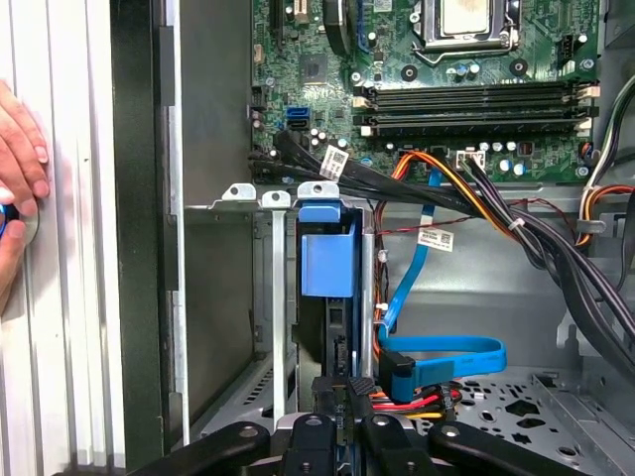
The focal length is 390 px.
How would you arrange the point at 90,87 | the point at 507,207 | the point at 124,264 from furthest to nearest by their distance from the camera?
the point at 90,87
the point at 507,207
the point at 124,264

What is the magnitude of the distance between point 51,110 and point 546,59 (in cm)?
41.9

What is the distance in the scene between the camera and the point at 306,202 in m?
0.164

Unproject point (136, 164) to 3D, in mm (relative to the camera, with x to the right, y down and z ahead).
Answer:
(-73, -32, 158)

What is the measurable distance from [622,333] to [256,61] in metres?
0.304

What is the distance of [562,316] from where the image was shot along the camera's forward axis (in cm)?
29.7

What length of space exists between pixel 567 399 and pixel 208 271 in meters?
0.262

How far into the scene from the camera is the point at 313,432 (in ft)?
0.333

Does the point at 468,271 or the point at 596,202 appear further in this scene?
the point at 468,271

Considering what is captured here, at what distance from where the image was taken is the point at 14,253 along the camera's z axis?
34.8cm

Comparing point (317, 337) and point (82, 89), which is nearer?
point (317, 337)

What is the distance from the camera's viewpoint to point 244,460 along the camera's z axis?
0.317 feet

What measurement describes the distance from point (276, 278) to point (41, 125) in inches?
13.16

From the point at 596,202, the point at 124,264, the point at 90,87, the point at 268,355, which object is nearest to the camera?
the point at 124,264

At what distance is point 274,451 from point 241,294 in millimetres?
202

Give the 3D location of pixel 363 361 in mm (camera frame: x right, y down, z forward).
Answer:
(21, 52, 175)

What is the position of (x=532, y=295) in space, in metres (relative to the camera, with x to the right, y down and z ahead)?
(0.166, 0.039, 0.300)

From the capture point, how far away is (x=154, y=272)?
0.160 meters

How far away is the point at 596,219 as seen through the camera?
0.255 meters

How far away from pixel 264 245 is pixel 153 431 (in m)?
0.185

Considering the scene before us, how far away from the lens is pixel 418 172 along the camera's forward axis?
0.288 m

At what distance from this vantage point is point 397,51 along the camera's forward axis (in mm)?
288

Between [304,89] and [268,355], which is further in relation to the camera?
[268,355]
